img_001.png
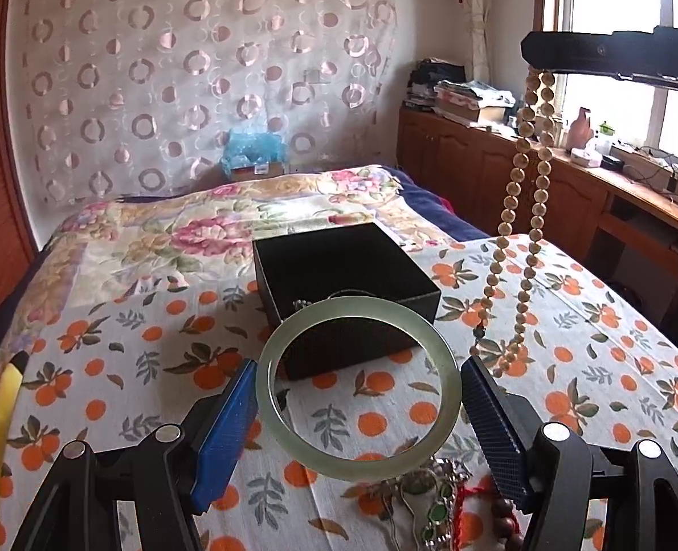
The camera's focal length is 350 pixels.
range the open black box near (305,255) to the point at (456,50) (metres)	2.27
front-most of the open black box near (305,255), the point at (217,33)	open black box near (305,255)
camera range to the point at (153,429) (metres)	0.21
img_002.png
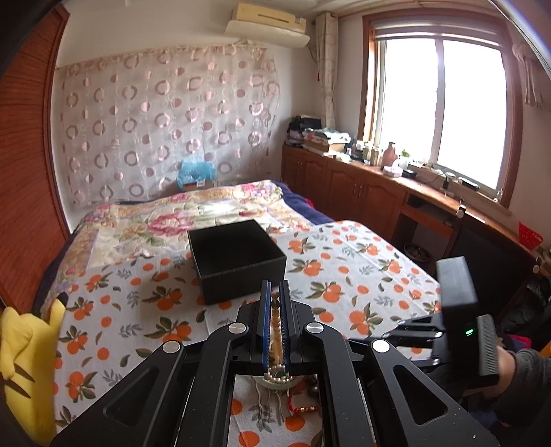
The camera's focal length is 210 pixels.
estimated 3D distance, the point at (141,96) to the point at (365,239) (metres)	2.06
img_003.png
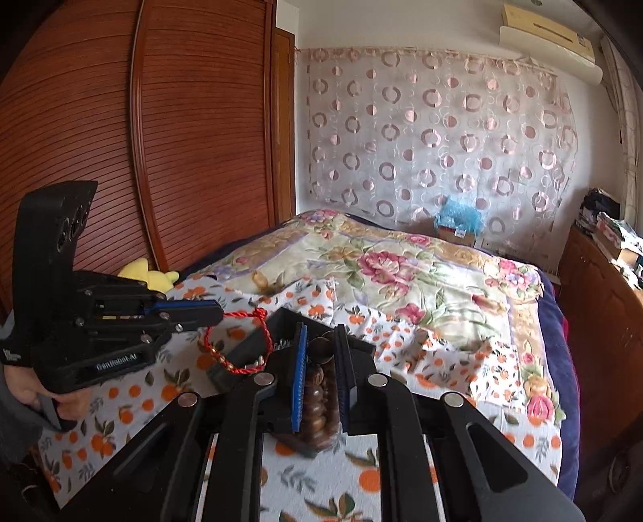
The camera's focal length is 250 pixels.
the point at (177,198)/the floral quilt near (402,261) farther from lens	floral quilt near (402,261)
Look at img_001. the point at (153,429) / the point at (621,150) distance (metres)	1.85
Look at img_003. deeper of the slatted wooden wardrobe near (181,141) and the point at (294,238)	point at (294,238)
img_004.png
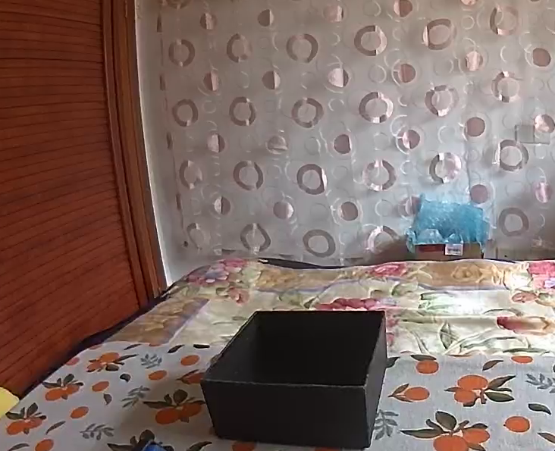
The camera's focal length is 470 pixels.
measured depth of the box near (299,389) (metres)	0.31
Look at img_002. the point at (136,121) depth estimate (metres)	1.41
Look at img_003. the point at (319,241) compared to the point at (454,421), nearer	point at (454,421)
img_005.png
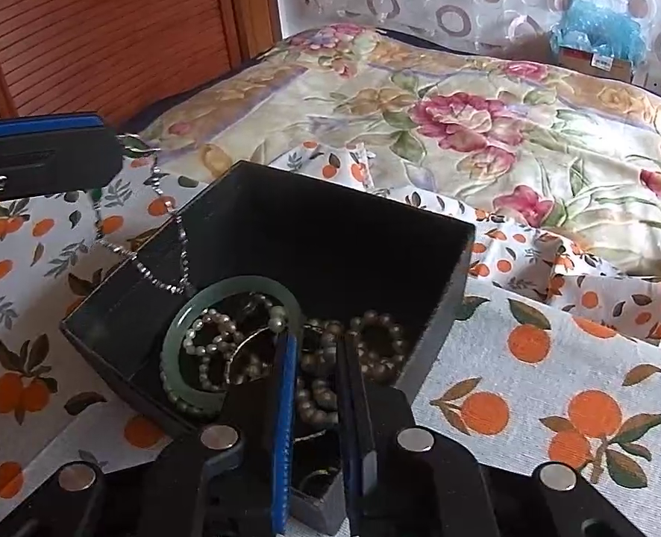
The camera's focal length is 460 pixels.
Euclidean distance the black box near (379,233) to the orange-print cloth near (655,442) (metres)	0.16
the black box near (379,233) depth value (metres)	0.21
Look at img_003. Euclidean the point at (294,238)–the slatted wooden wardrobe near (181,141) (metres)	0.69
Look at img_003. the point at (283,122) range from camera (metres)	1.86
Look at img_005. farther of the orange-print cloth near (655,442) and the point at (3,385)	point at (3,385)
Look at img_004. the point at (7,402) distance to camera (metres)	0.67
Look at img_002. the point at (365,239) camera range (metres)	0.47
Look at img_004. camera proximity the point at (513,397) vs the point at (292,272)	point at (513,397)
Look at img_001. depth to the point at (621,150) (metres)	1.15
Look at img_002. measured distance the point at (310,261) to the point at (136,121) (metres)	1.98
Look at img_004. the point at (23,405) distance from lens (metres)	0.44
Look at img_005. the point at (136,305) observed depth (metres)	0.20
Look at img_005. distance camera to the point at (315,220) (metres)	0.22
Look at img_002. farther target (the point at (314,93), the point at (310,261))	point at (314,93)
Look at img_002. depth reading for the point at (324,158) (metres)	1.74
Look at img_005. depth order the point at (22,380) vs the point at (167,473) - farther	point at (22,380)
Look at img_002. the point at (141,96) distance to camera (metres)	1.32
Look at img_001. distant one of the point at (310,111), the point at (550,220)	point at (310,111)
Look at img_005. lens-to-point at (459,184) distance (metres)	0.75
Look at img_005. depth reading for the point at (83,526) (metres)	0.05
